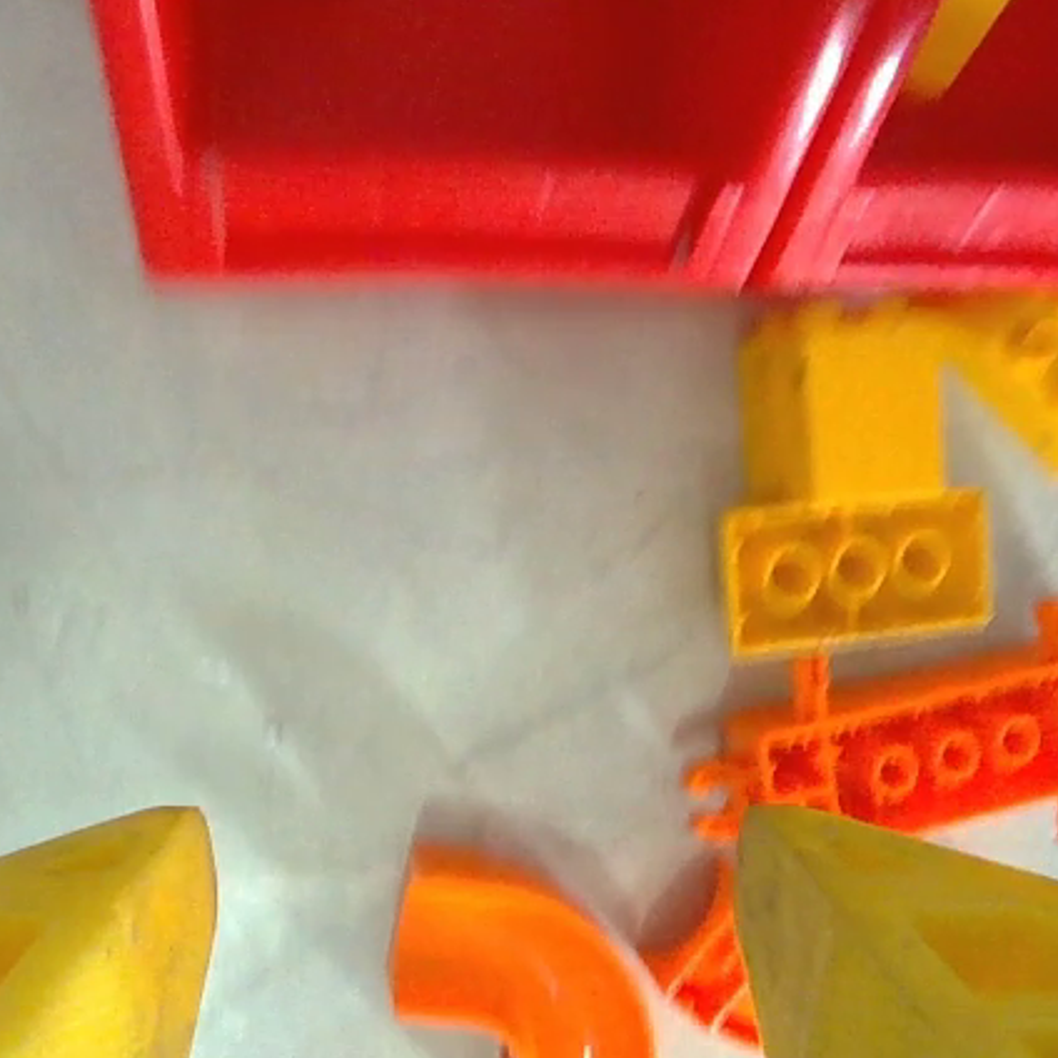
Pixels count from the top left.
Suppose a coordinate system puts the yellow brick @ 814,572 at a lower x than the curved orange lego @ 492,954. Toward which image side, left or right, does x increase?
left
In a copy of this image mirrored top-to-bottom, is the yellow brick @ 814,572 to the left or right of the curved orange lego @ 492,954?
right
